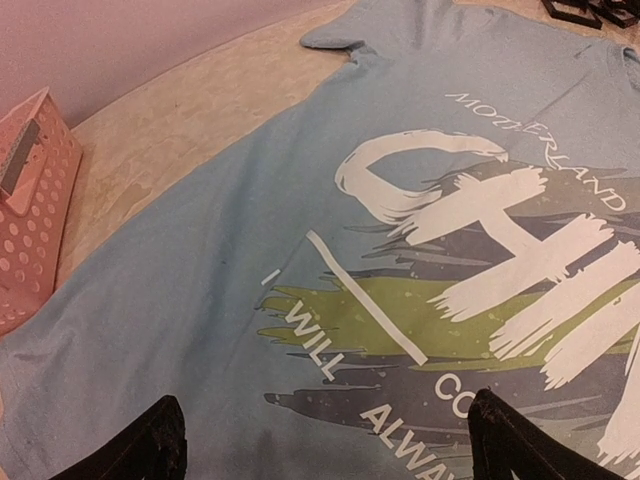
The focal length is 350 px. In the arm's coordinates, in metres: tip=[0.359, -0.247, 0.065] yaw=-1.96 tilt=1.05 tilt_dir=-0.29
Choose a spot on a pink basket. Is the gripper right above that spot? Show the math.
Pink basket: pixel (41, 154)
Spot straight below the gripper: (346, 425)
Error right in the image ≈ -0.236 m
Error up in the image ≈ 0.177 m
Image right, in the arm's axes = (cos(yaw), sin(yaw)) = (cos(-1.96), sin(-1.96)) = (-0.379, -0.925)
Image up, in the arm's axes = (-sin(yaw), cos(yaw)) = (0.925, -0.379)
Move = error right × image right + error up × image up = -0.236 × (-0.379, -0.925) + 0.177 × (0.925, -0.379) = (0.253, 0.151) m
Goal = tip + move = (0.359, -0.247) + (0.253, 0.151) = (0.612, -0.096) m
Distance to move = √(0.253² + 0.151²) = 0.295 m
Lined up (within 0.02 m)? 0.295 ≥ 0.02, so no
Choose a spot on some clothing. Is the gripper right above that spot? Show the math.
Clothing: pixel (438, 210)
Spot straight below the gripper: (346, 425)
Error right in the image ≈ 0.057 m
Error up in the image ≈ 0.106 m
Image right, in the arm's axes = (cos(yaw), sin(yaw)) = (cos(-1.96), sin(-1.96)) = (-0.379, -0.925)
Image up, in the arm's axes = (-sin(yaw), cos(yaw)) = (0.925, -0.379)
Move = error right × image right + error up × image up = 0.057 × (-0.379, -0.925) + 0.106 × (0.925, -0.379) = (0.076, -0.093) m
Goal = tip + move = (0.359, -0.247) + (0.076, -0.093) = (0.435, -0.340) m
Distance to move = √(0.076² + (-0.093)²) = 0.120 m
Lined up (within 0.02 m)? 0.120 ≥ 0.02, so no
